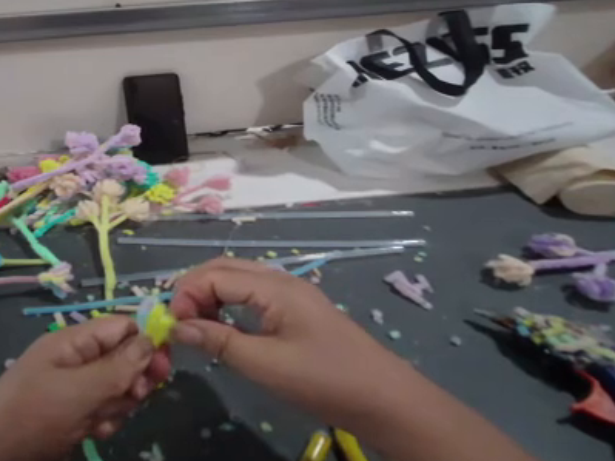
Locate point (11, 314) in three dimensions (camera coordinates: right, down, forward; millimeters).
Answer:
(-247, 102, 398)

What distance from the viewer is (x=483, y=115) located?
589mm

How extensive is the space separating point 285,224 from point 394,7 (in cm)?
38.5

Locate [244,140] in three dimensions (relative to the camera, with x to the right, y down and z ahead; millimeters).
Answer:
(-86, -174, 732)

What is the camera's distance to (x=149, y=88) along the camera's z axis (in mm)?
593

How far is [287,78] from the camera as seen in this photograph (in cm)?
67.4

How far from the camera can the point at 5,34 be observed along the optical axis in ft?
1.420

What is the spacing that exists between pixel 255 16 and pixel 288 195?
291mm

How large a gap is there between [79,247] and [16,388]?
0.275 meters

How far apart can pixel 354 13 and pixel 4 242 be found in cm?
55.5

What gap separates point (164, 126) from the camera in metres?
0.633

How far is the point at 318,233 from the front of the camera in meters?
0.545

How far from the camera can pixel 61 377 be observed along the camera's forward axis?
9.46 inches

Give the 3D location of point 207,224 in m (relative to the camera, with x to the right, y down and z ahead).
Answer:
(-0.105, -0.006, 0.541)

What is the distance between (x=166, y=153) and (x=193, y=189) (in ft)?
0.447

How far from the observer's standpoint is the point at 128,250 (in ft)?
1.595

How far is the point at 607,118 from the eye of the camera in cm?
66.4
